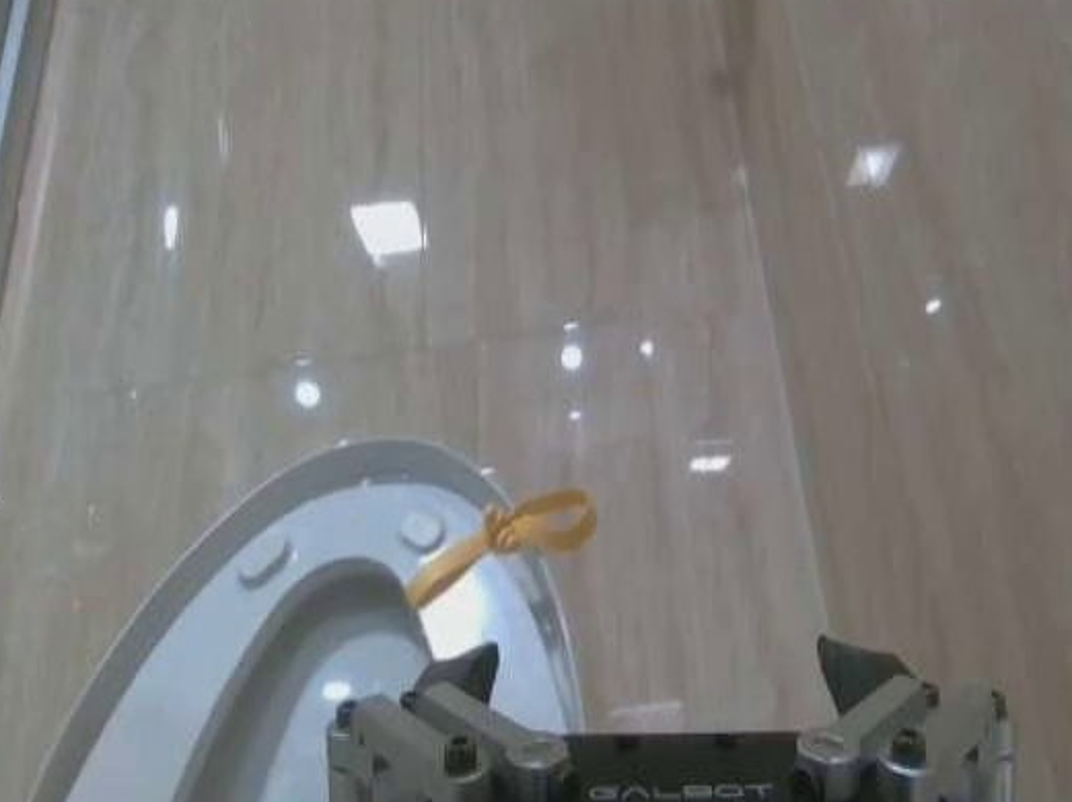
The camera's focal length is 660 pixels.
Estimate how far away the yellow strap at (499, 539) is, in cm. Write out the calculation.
Actual size ≈ 14.8 cm
Edges: (419, 570), (594, 504)
Apparent size = √((594 - 419)² + (570 - 504)²) = 187 px
Depth = focal length × actual size / apparent size = 660 × 14.8 / 187 = 52.2 cm
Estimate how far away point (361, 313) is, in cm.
90.3
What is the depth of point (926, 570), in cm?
53.2
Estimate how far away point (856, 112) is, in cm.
60.4
